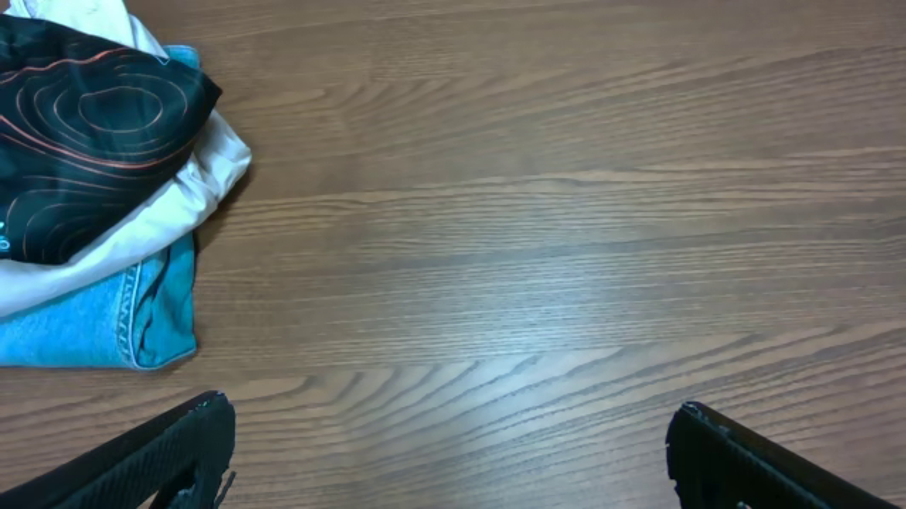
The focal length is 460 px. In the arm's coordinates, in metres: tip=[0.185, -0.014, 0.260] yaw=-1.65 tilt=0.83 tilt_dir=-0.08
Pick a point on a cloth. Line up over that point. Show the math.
Cloth: at (115, 325)
Where the gripper would land: (451, 430)
Gap right in the picture ≈ -0.247 m
Gap up in the picture ≈ 0.068 m
Picture right, in the arm's axes = (cos(yaw), sin(yaw)) = (cos(-1.65), sin(-1.65)) = (-0.079, -0.997)
Picture up, in the arm's axes = (-sin(yaw), cos(yaw)) = (0.997, -0.079)
Move = gap right * picture right + gap up * picture up = -0.247 * (-0.079, -0.997) + 0.068 * (0.997, -0.079) = (0.087, 0.241) m
New position = tip + move = (0.185, -0.014) + (0.087, 0.241) = (0.272, 0.227) m
Length of the move = sqrt(0.087^2 + 0.241^2) = 0.256 m
Already lined up (within 0.02 m)? 0.256 >= 0.02, so no
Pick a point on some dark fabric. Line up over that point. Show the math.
Dark fabric: at (105, 105)
Where the gripper would land: (451, 430)
Gap right in the picture ≈ -0.239 m
Gap up in the picture ≈ 0.204 m
Picture right, in the arm's axes = (cos(yaw), sin(yaw)) = (cos(-1.65), sin(-1.65)) = (-0.079, -0.997)
Picture up, in the arm's axes = (-sin(yaw), cos(yaw)) = (0.997, -0.079)
Move = gap right * picture right + gap up * picture up = -0.239 * (-0.079, -0.997) + 0.204 * (0.997, -0.079) = (0.222, 0.222) m
New position = tip + move = (0.185, -0.014) + (0.222, 0.222) = (0.407, 0.208) m
Length of the move = sqrt(0.222^2 + 0.222^2) = 0.314 m
Already lined up (within 0.02 m)? 0.314 >= 0.02, so no
